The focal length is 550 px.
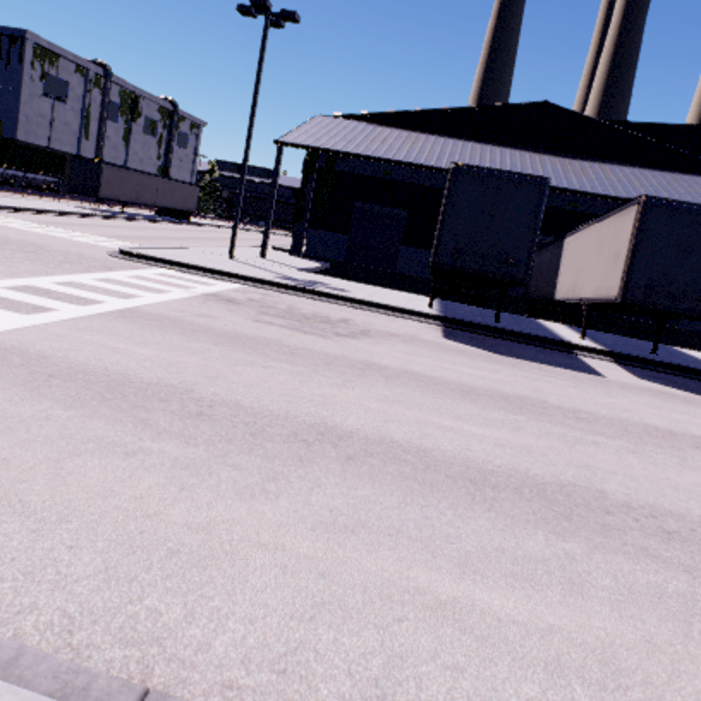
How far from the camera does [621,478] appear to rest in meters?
6.88

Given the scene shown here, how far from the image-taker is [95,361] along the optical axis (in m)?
7.40

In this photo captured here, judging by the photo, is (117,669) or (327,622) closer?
(117,669)

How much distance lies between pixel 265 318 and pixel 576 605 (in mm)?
9567

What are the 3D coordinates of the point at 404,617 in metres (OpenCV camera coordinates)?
(0.35, 1.69, 3.67)

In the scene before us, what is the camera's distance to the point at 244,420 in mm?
6398

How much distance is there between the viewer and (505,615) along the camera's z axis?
3.88 meters

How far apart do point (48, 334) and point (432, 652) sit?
7236 mm

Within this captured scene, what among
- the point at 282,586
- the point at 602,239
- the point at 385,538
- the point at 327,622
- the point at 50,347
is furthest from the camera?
the point at 602,239

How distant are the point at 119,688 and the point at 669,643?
11.5ft

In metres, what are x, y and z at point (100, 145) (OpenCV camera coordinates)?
(-30.92, -25.58, 65.93)

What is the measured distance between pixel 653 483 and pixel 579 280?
43.1 feet

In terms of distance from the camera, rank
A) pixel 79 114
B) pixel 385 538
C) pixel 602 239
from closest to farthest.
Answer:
1. pixel 385 538
2. pixel 602 239
3. pixel 79 114

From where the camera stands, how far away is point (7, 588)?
128 inches

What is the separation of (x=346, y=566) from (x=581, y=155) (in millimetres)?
29191

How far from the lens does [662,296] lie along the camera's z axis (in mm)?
14206

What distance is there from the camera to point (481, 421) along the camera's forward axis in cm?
805

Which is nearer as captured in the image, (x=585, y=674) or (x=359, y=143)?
(x=585, y=674)

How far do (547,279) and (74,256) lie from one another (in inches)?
748

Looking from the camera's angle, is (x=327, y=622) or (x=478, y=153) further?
(x=478, y=153)

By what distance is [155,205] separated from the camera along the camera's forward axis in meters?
47.8

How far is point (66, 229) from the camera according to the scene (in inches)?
967

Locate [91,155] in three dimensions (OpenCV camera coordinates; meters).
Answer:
(-32.74, -24.89, 67.61)
